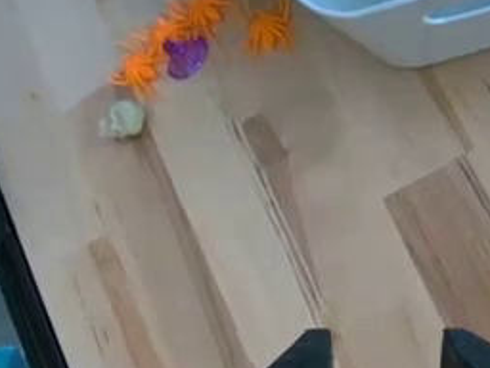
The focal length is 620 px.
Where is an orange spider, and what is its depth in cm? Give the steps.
Location: (136, 75)
Edges: (131, 87), (149, 37)
Apparent size = √((149 − 131)² + (87 − 37)²) = 53 px
Real size ≈ 2.7 cm
Distance from the camera = focal length × real size / apparent size = 620 × 2.7 / 53 = 31.6 cm
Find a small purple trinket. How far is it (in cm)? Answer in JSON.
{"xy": [186, 52], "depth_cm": 29.7}
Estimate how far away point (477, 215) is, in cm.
25.8
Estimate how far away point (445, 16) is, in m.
0.203
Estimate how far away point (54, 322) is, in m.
0.319
